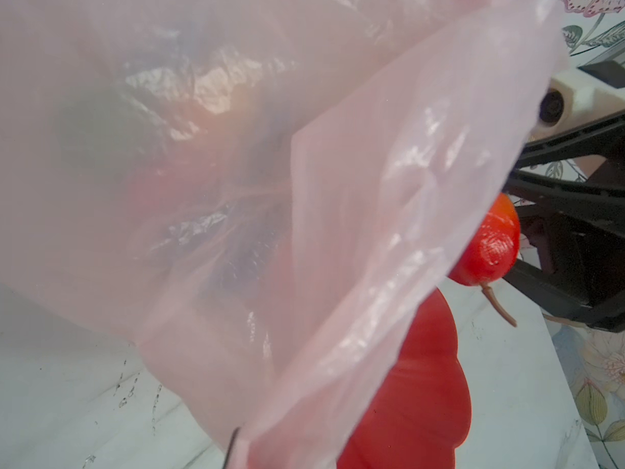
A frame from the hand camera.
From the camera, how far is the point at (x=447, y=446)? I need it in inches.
roughly 13.0in
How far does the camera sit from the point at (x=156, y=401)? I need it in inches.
roughly 8.6in
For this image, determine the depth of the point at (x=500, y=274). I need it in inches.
roughly 6.7in
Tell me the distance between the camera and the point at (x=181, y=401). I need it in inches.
roughly 9.1in
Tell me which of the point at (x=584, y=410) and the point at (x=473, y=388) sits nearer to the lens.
the point at (x=473, y=388)
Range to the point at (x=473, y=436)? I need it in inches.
roughly 17.5in
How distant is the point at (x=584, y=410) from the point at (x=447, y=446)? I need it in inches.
roughly 22.0in
